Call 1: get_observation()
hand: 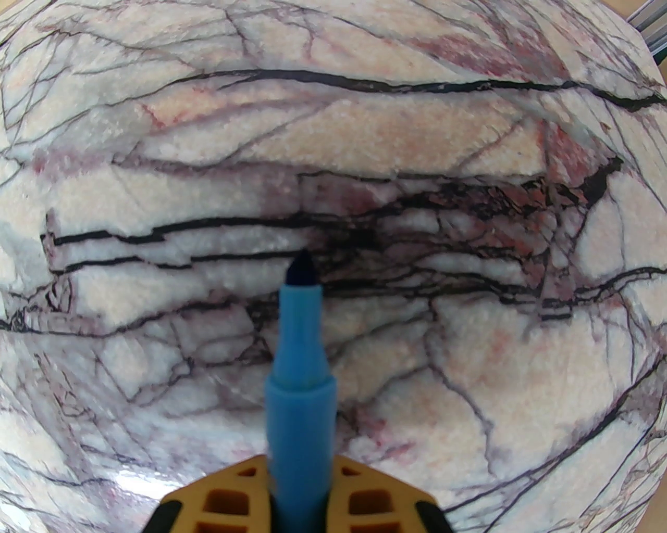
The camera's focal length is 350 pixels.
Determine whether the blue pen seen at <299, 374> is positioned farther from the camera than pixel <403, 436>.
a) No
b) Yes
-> a)
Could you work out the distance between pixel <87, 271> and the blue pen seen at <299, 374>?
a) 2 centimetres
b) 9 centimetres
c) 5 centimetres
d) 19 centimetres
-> b)
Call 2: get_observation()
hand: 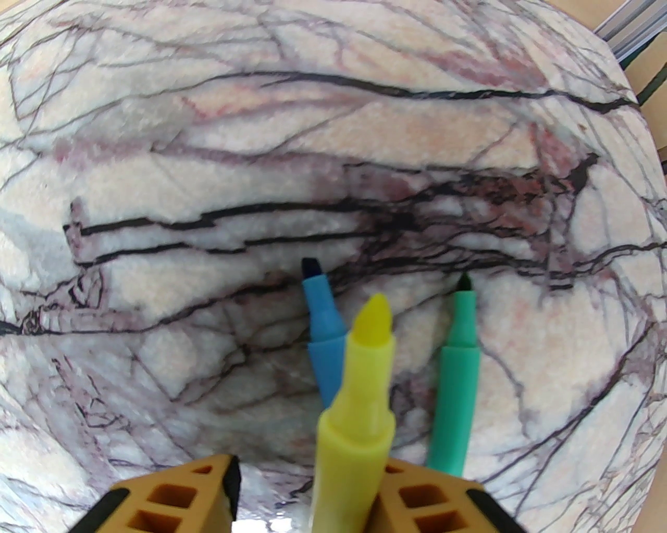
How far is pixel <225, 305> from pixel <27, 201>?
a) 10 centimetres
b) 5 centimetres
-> a)
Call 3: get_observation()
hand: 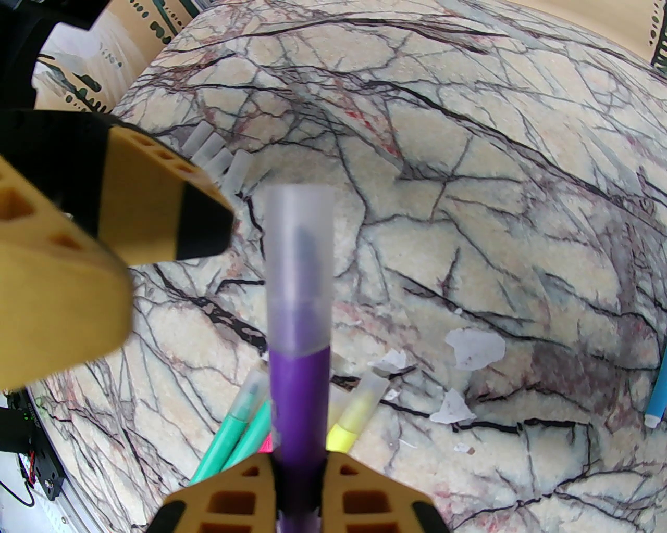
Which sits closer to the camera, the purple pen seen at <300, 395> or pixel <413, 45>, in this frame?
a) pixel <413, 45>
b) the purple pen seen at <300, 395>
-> b)
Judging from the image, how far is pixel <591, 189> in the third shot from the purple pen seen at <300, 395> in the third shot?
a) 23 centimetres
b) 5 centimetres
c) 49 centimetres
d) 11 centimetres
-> a)
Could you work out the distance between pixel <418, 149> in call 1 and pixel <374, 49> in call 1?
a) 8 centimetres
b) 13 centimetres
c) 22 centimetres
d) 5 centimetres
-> d)
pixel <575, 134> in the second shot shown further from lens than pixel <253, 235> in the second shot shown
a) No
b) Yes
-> b)
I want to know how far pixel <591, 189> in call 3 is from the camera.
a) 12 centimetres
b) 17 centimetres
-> b)
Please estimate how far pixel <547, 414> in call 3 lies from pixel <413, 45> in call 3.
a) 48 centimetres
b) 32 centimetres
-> b)
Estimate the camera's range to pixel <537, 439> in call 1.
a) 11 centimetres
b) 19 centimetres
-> a)
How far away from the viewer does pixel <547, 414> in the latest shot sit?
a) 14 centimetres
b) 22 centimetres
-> a)
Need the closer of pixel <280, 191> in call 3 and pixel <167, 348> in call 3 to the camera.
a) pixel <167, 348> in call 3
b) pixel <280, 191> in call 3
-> b)
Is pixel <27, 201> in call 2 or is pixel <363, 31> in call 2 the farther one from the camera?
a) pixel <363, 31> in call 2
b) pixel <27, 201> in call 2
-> a)
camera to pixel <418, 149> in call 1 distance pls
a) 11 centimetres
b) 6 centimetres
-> a)
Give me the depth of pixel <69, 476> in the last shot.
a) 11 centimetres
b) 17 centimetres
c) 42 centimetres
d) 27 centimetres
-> d)
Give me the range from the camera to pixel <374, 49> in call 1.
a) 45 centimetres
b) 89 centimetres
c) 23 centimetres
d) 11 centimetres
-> d)
